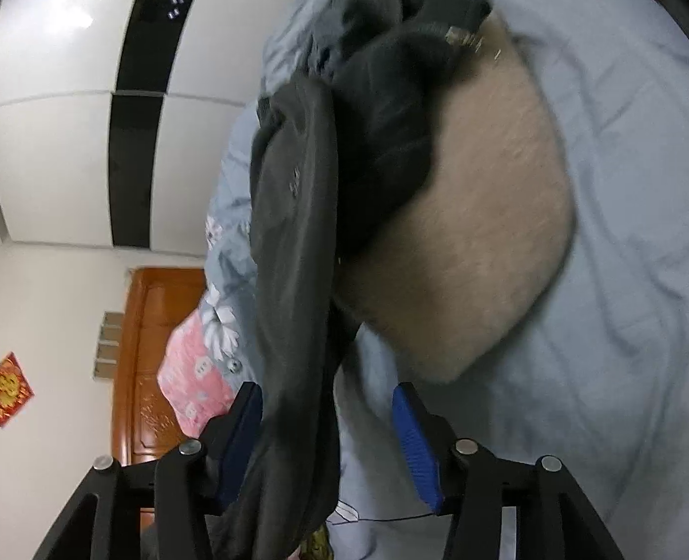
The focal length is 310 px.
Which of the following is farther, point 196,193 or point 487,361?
point 196,193

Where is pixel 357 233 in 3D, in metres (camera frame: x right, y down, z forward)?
(0.008, -0.030, 0.195)

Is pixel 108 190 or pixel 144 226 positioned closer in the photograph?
pixel 108 190

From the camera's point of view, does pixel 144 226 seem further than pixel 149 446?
Yes

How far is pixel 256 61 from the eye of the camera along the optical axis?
3.586 ft

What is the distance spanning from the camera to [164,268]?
1.524 meters

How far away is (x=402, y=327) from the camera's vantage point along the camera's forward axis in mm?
185

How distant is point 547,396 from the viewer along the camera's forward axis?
0.165 m

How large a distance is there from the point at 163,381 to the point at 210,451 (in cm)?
86.3

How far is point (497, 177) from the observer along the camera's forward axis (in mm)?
148

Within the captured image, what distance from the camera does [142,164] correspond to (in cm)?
128.1

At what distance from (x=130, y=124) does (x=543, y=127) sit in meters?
1.663

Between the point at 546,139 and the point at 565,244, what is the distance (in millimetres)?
61

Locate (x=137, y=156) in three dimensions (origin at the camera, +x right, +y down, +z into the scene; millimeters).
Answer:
(-1065, -687, 1233)

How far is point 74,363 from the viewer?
1.047 metres

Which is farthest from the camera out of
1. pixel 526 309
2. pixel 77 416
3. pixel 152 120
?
pixel 152 120

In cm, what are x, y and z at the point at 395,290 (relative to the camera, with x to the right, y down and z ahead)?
(3.1, 0.6, 18.5)

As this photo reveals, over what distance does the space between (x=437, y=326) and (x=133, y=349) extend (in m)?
1.469

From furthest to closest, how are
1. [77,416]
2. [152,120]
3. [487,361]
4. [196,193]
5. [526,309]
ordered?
[196,193] → [152,120] → [77,416] → [487,361] → [526,309]

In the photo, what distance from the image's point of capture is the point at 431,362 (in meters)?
0.179

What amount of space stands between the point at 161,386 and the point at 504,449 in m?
0.908

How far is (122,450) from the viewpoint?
2.789ft

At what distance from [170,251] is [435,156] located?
199.2 centimetres
